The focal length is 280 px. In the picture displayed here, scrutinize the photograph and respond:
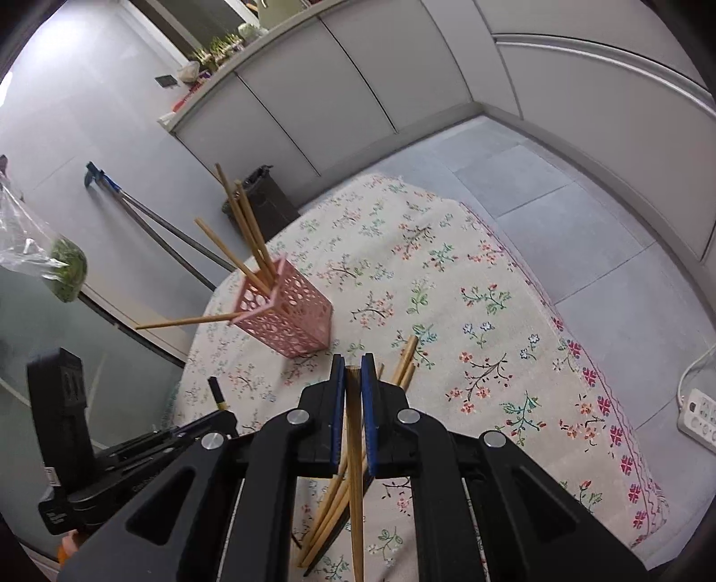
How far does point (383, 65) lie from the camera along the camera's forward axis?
2.680 feet

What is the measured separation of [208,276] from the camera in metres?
0.885

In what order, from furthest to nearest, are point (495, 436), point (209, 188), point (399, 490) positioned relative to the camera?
point (209, 188)
point (399, 490)
point (495, 436)

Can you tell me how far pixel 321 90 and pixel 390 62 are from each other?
310mm

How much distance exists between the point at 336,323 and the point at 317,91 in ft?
3.372

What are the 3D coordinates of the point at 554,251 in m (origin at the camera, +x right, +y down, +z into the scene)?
(0.448, -0.098, 0.490)

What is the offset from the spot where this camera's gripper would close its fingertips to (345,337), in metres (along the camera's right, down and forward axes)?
(-0.010, 0.012, 0.193)

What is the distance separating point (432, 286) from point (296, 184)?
3.629ft

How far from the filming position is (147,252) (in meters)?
0.666

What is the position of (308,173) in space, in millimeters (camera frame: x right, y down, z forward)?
(-208, -565, 1176)

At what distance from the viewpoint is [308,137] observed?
1044 mm

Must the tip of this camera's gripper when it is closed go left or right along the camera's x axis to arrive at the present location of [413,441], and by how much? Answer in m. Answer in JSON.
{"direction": "right", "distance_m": 0.017}

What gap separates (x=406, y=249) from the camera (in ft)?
1.141

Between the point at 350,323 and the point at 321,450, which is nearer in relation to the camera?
the point at 321,450

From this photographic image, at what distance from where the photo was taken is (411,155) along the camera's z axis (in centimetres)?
105.8

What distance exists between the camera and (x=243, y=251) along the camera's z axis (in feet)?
3.699

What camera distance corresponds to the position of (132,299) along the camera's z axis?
1.547ft

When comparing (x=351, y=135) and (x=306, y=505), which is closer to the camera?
(x=306, y=505)

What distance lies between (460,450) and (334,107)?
3.985 feet

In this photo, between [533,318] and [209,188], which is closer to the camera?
[533,318]

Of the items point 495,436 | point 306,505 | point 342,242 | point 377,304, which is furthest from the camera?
point 342,242

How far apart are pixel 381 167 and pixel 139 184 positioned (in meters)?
0.988

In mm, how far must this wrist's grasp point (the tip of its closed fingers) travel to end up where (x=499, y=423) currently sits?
141

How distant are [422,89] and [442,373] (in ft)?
3.863

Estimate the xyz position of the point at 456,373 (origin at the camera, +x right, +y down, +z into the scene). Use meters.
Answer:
(0.092, 0.069, 0.227)

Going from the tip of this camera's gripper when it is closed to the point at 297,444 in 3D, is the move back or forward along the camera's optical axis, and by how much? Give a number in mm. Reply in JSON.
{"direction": "back", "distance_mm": 58}

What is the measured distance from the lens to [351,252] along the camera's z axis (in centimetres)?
38.8
